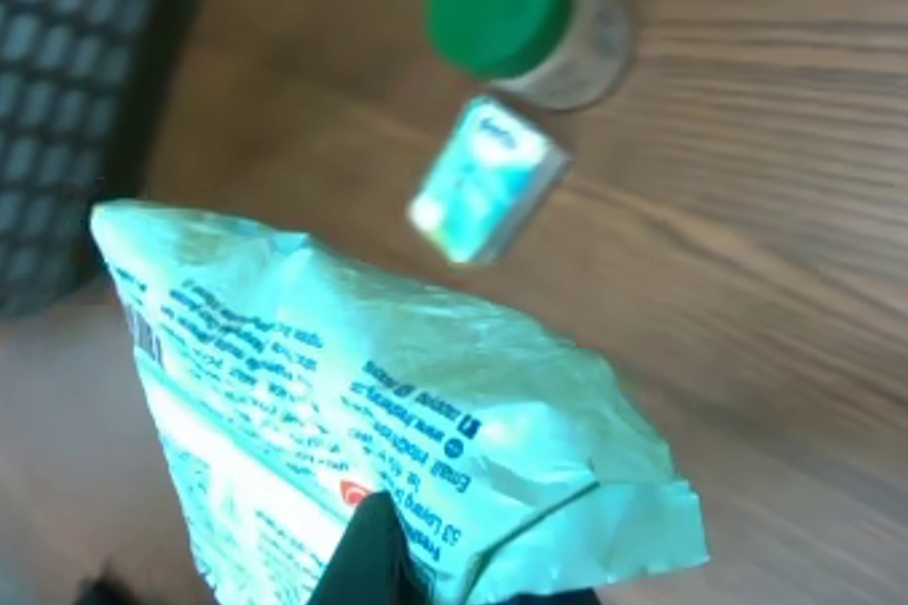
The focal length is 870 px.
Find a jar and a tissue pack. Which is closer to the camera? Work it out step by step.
Jar: pixel (518, 14), depth: about 36.1 cm
Tissue pack: pixel (491, 183), depth: about 42.2 cm
Depths: 36.1 < 42.2
Closer to the camera: jar
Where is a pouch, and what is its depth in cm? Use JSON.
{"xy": [387, 421], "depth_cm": 9.0}
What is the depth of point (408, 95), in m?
0.50
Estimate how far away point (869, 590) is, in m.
0.34
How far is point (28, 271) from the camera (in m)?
0.57
